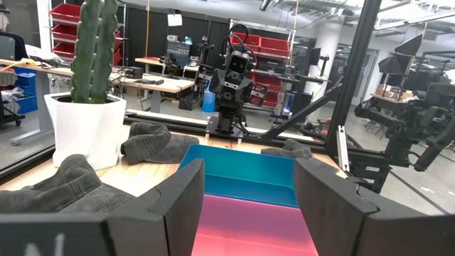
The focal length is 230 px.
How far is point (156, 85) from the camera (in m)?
2.062
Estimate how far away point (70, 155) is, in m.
0.459
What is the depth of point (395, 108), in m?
0.817
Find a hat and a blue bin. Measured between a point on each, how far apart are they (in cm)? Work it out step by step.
Hat: at (153, 146), depth ≈ 56.8 cm
Blue bin: at (247, 176), depth ≈ 53.8 cm
Difference across the image ≈ 23.8 cm
Depth difference = 56.8 - 53.8 = 3.0 cm
Distance = sqrt(difference across the image^2 + depth difference^2) = sqrt(23.8^2 + 3.0^2) = 24.0 cm
